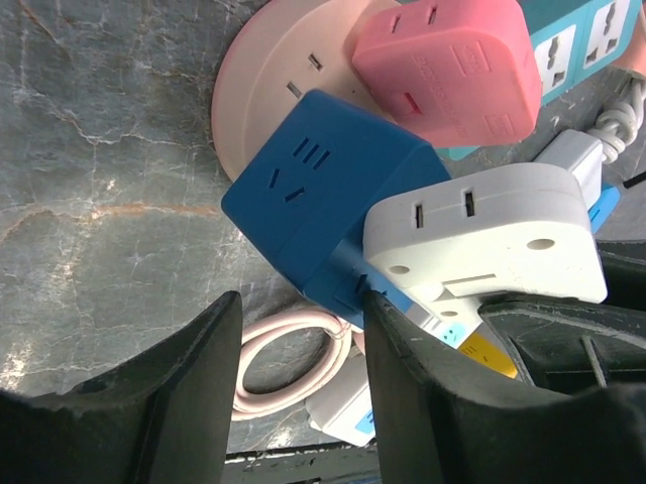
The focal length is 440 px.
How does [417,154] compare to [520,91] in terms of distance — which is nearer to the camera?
[417,154]

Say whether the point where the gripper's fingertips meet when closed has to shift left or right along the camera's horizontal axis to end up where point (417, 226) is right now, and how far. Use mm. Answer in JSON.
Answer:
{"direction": "right", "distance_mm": 32}

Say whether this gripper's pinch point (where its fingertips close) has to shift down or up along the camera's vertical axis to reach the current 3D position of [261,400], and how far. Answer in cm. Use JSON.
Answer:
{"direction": "down", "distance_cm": 8.6}

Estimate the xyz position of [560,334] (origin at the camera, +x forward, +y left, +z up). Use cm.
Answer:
(13.6, -7.3, -2.8)

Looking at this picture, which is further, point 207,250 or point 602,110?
point 602,110

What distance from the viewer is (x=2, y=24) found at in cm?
12.5

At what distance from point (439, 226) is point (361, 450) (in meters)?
0.40

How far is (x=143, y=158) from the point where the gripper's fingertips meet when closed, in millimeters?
84

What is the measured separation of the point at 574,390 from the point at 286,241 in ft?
0.41

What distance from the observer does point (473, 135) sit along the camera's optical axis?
180 millimetres

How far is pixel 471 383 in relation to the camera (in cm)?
7.2

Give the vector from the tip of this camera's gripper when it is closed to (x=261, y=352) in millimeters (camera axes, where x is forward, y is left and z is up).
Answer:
(123, 31, -50)

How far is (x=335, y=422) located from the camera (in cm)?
31.6

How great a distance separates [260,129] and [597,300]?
129mm

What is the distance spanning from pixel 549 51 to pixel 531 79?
11.3 cm

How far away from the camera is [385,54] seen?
0.15 meters

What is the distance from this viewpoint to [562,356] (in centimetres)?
15.1

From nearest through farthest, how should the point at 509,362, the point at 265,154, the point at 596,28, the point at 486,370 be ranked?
the point at 486,370, the point at 265,154, the point at 596,28, the point at 509,362

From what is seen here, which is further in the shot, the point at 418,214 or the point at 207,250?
the point at 207,250

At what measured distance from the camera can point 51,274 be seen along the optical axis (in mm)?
171

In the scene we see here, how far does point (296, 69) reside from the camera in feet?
0.53

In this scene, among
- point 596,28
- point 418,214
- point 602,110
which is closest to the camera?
point 418,214

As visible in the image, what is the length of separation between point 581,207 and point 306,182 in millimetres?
73

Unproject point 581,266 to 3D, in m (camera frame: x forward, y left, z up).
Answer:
(0.113, -0.066, -0.006)

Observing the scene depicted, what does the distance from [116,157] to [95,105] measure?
0.068ft

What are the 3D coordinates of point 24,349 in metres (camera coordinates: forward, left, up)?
(0.180, 0.128, -0.046)

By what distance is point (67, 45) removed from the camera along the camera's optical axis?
0.449 ft
